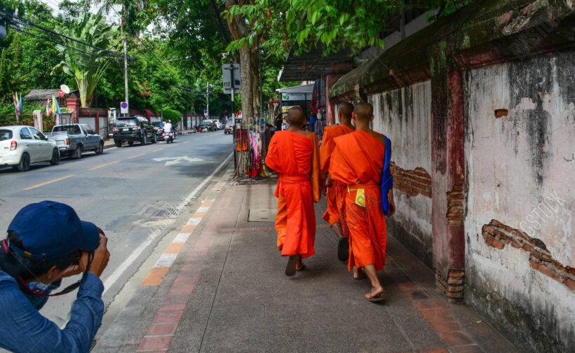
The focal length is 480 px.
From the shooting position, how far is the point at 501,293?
3.56 m

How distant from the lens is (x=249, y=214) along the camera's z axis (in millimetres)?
8438

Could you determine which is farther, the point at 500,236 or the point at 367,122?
the point at 367,122

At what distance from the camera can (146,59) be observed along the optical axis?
39.7m

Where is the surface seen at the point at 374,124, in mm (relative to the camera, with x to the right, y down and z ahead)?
(1293, -773, 7180)

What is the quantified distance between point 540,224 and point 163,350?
8.83ft

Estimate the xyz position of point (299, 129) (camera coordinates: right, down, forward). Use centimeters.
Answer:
(13, -51, 535)

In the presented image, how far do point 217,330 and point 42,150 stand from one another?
51.1 feet

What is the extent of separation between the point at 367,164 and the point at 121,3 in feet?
68.6

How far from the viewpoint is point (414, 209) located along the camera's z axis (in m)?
5.67

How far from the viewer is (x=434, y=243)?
4.46 metres

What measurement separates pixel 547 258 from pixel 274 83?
123 ft

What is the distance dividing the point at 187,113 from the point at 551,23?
6488cm

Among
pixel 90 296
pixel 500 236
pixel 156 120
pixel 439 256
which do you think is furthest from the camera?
pixel 156 120

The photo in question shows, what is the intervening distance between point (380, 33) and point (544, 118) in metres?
7.40

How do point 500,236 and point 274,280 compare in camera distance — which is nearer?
point 500,236

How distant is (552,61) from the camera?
9.41ft

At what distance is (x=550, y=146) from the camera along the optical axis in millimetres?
2898

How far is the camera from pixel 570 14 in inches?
101

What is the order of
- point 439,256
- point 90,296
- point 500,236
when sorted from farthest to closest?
point 439,256 > point 500,236 > point 90,296

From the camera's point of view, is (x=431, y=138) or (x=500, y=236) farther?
(x=431, y=138)

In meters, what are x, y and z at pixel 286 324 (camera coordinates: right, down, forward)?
(-0.01, 1.19, 3.88)

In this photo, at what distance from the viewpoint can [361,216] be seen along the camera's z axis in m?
4.51
